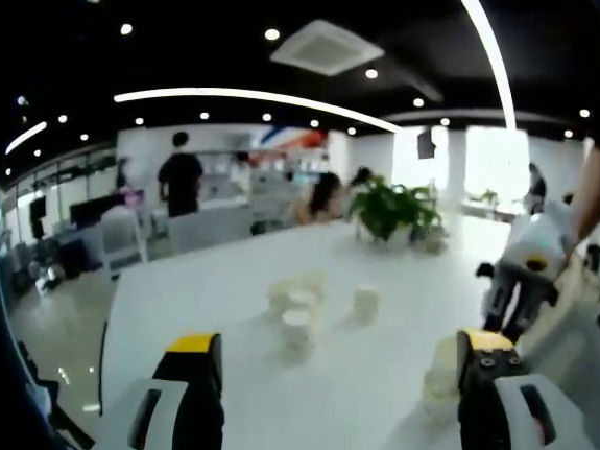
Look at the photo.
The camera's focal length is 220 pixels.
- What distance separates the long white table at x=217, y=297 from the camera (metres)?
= 0.588
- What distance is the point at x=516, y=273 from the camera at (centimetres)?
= 15.5
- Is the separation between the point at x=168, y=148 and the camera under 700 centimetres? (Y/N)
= Y
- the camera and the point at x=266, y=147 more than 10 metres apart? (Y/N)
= N
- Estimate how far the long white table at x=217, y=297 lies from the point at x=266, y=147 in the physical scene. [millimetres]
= 5312
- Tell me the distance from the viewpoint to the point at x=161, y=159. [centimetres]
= 394.4
